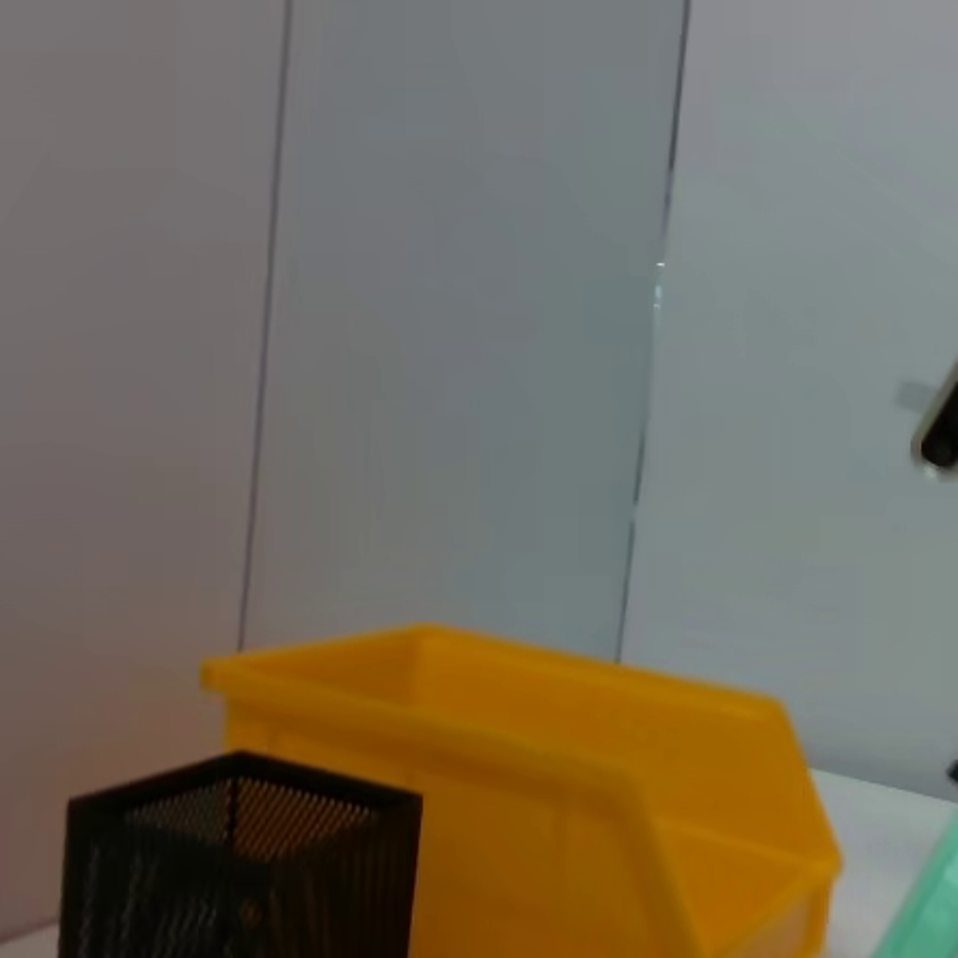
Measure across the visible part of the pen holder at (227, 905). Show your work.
Physical size: about 9.7 cm
Edge pixels: (64, 886), (412, 908)
Apparent size = sqrt((412 - 64)^2 + (908 - 886)^2) = 349 px
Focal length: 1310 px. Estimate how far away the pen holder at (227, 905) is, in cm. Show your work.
Depth = focal length * physical size / apparent size = 1310 * 9.7 / 349 = 36.4 cm
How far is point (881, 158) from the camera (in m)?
0.90
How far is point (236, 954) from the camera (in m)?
0.34
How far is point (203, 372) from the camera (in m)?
0.57
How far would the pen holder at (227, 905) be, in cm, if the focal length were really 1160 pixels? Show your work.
Depth = focal length * physical size / apparent size = 1160 * 9.7 / 349 = 32.2 cm
